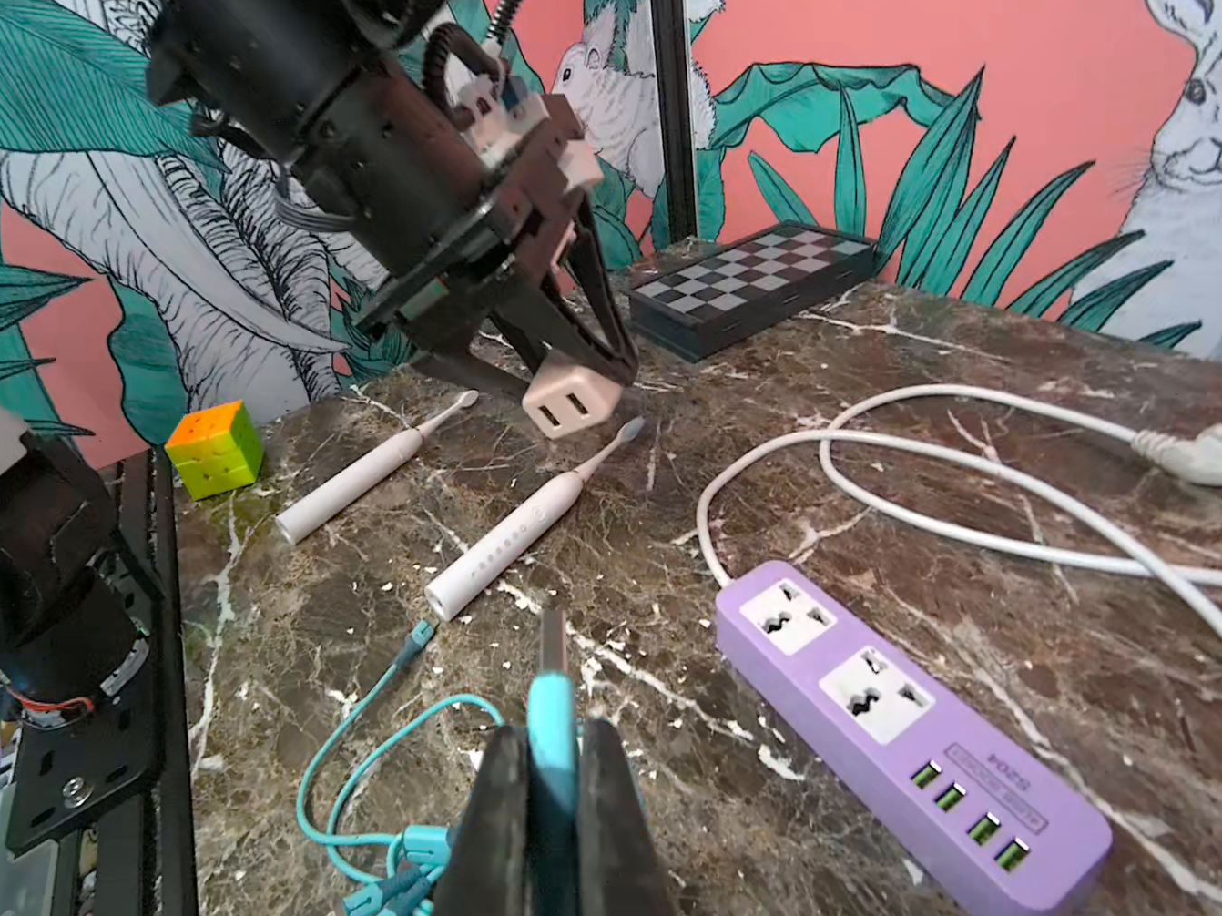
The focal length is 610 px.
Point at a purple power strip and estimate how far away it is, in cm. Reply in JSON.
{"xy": [992, 822], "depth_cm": 22.1}
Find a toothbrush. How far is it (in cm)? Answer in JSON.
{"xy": [548, 503], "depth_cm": 42.7}
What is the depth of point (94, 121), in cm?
53.8
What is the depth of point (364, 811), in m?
0.297
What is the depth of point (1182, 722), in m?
0.263
